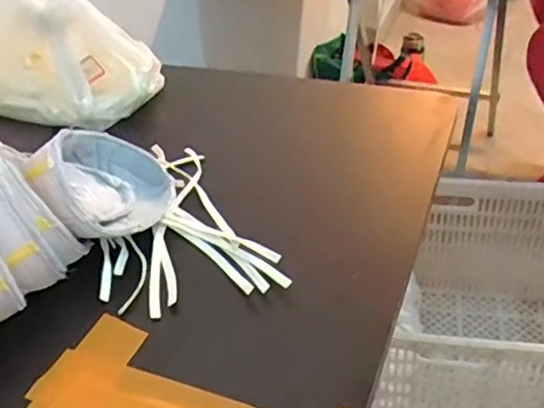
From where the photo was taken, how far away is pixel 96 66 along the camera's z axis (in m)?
0.687

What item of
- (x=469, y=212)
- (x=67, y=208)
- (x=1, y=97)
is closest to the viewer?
(x=67, y=208)

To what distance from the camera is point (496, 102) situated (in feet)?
6.326

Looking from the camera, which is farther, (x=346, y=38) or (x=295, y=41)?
(x=295, y=41)

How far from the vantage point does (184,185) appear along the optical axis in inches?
21.93

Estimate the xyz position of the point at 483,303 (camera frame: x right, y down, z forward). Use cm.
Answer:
(48.7, 22.8, 140.8)

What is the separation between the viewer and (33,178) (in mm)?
452

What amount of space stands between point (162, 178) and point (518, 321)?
1.074m

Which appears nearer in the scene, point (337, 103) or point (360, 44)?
point (337, 103)

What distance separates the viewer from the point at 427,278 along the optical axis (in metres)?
1.444

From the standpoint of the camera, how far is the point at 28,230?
1.421ft

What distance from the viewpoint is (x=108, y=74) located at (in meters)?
0.685

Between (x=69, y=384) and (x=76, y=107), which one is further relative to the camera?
(x=76, y=107)

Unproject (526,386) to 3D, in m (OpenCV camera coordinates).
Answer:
(0.435, 0.311, 1.046)

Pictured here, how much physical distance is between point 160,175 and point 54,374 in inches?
7.97

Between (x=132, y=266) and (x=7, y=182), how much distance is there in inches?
4.48

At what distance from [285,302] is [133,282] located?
0.121 metres

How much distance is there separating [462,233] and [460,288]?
16.3 cm

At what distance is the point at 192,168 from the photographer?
570 millimetres

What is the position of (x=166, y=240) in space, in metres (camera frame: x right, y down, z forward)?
(-0.088, 0.030, 0.515)

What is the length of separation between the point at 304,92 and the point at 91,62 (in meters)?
0.261

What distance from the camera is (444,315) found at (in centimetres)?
140.0

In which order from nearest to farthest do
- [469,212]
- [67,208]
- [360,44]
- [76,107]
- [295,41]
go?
[67,208] → [76,107] → [469,212] → [360,44] → [295,41]
